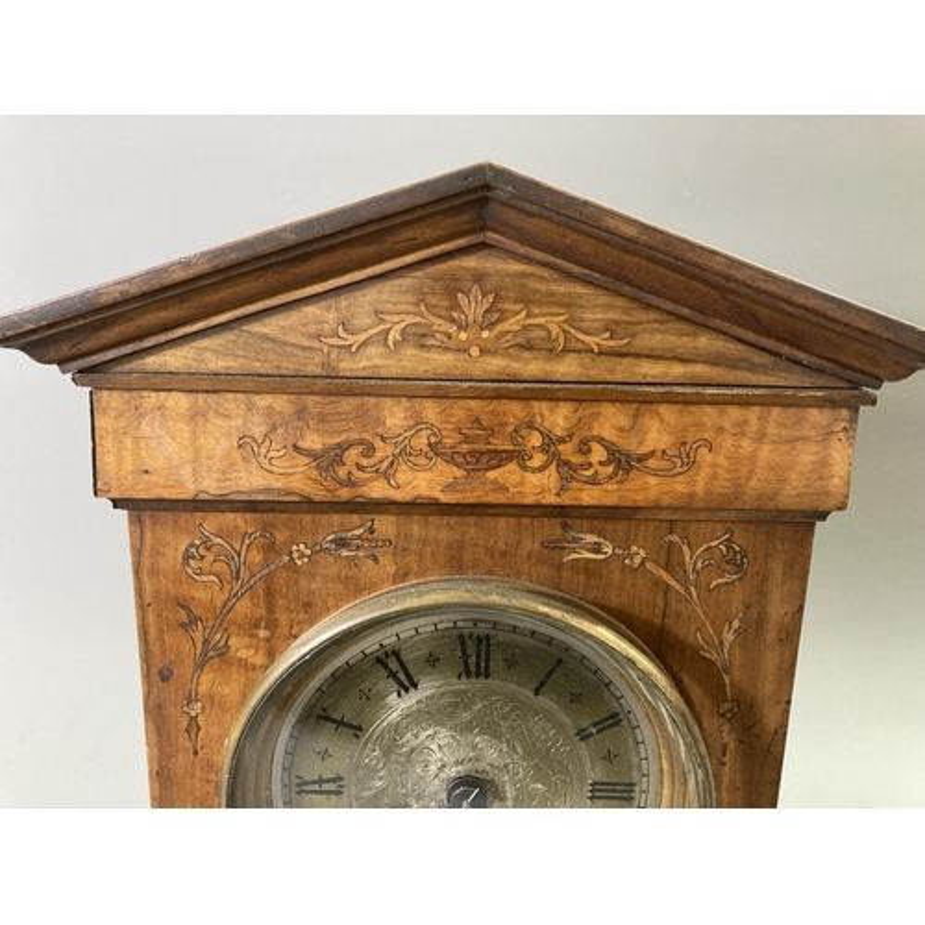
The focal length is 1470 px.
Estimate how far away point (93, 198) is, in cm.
55.4
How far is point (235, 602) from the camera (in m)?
0.440
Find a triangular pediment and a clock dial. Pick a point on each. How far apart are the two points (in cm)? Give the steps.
Triangular pediment: pixel (472, 333), depth ≈ 42.0 cm
Clock dial: pixel (467, 709), depth ≈ 46.1 cm
Gap across the image ≈ 11.4 cm
Depth gap = 46.1 − 42.0 = 4.1 cm
Total distance = √(gap across the image² + depth gap²) = √(11.4² + 4.1²) = 12.1 cm
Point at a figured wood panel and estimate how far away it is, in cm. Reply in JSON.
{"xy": [472, 452], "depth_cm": 42.7}
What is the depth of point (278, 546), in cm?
43.6
